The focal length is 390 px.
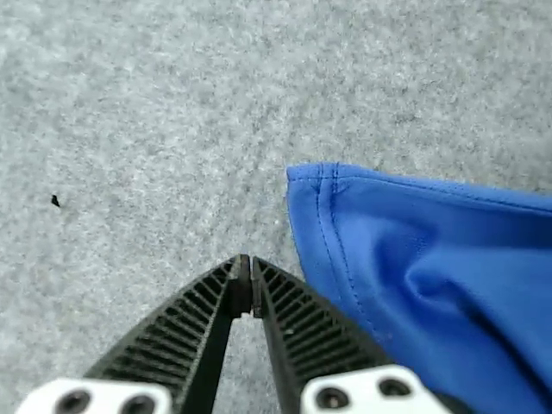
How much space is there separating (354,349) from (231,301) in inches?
1.72

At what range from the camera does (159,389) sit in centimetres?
7.3

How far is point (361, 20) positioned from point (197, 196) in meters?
0.106

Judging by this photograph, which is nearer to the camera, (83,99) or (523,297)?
(523,297)

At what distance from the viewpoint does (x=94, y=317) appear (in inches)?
6.20

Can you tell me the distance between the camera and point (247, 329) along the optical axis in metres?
0.149

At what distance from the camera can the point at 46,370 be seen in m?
0.155

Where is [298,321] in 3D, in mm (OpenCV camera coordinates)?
(8, 29, 96)

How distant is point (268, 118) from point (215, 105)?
25mm

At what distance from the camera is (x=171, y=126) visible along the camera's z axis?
0.568 ft

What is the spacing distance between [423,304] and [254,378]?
0.066 m

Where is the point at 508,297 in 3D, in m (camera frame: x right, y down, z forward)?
(0.081, 0.032, 0.132)

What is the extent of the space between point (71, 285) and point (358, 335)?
0.407ft

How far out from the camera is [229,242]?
15.8 centimetres

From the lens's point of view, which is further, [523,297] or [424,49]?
[424,49]

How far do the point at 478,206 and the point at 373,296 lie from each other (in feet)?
0.153

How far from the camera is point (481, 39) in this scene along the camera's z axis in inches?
6.55

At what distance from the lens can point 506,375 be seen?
0.424 ft

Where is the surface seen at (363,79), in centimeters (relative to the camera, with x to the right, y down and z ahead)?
(4.2, -5.2, 16.7)

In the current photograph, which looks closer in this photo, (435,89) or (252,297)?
(252,297)

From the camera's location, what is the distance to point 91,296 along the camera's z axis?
0.160 meters
